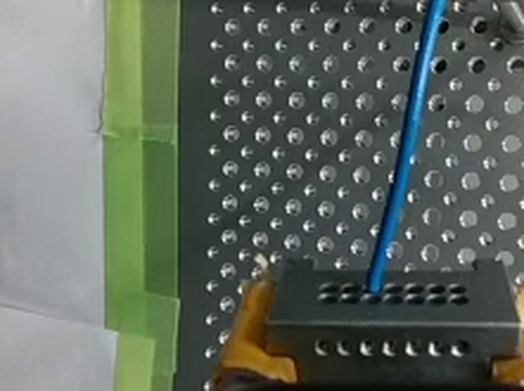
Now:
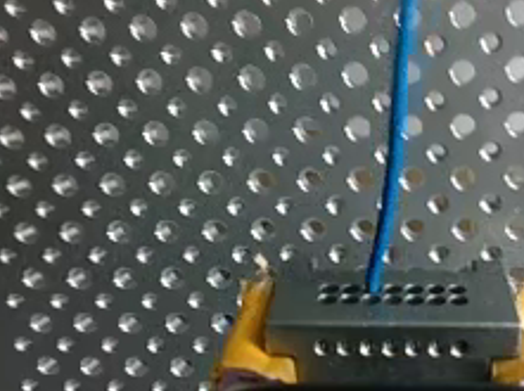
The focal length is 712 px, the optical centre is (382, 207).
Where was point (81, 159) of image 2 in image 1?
hidden
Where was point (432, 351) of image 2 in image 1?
moved
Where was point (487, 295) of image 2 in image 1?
on the gripper
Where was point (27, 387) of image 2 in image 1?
out of view
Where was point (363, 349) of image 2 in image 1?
moved
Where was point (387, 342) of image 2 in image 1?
moved
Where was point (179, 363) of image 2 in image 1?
out of view
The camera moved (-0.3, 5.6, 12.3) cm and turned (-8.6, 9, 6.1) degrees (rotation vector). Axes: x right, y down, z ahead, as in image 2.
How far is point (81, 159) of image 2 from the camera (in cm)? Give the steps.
In image 1: hidden, so can't triangulate
Estimated depth ≈ 28.6 cm
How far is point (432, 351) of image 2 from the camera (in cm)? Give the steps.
In image 1: it moved, so can't triangulate
Estimated depth ≈ 11.4 cm
